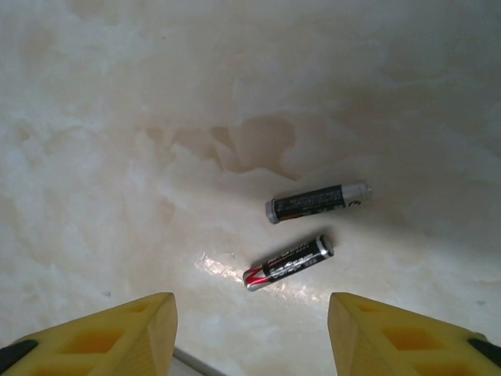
finger alignment to the grey battery seen at (317, 201): 2.6 centimeters right and 1.5 centimeters up
required lateral move for the red-and-black battery seen at (288, 262): right
the grey battery seen at (317, 201) approach depth from the gripper tips: 4.1 centimeters
